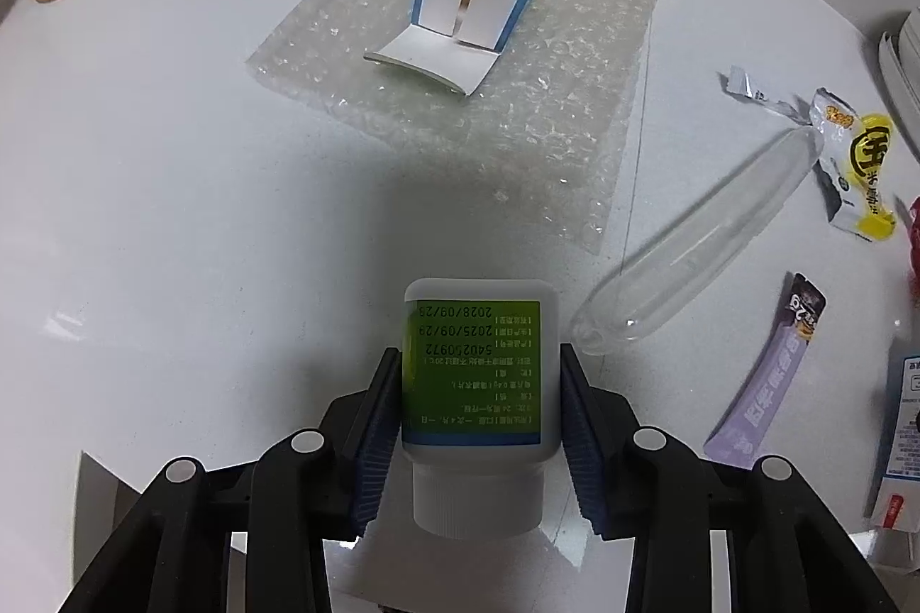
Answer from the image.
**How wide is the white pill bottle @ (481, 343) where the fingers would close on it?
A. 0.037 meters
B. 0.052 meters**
A

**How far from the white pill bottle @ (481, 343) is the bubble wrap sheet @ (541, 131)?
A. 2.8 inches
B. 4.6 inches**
B

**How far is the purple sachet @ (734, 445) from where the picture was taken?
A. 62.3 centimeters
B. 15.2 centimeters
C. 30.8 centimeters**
B

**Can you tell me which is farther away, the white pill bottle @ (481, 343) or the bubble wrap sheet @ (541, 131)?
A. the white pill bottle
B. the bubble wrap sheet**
B

